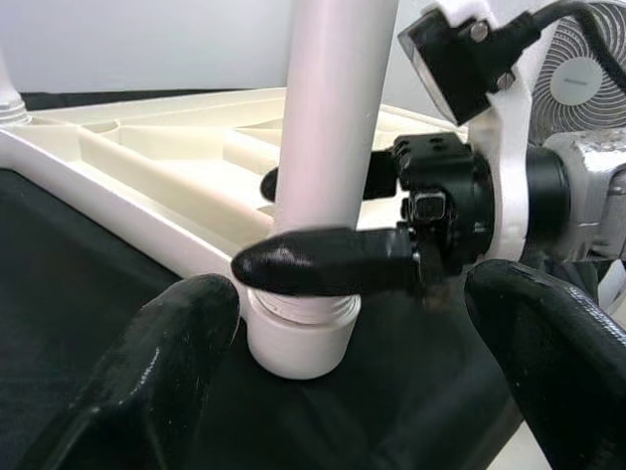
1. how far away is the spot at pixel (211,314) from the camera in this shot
It's 3in away.
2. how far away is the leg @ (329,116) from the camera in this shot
It's 6in away.
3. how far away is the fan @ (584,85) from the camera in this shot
It's 24in away.
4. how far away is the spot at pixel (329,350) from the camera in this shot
It's 7in away.
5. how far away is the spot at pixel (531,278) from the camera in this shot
It's 3in away.
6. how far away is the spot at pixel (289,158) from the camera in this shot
It's 6in away.
